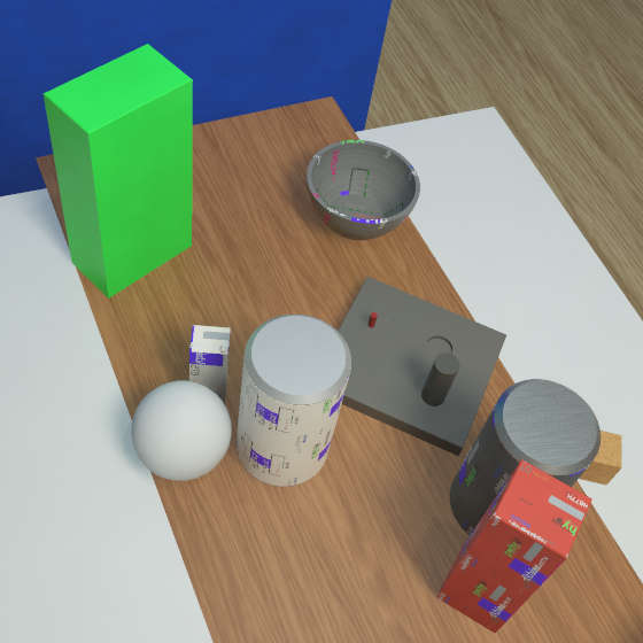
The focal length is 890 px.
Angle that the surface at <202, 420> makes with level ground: 30 deg
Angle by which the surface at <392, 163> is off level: 78 deg
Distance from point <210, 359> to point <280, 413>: 8.5 cm
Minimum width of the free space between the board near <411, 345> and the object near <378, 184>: 3.4 cm
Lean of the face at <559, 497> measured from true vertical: 90 deg
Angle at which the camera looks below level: 54 deg
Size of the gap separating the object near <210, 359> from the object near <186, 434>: 0.5 cm
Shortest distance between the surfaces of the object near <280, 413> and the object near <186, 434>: 0.5 cm
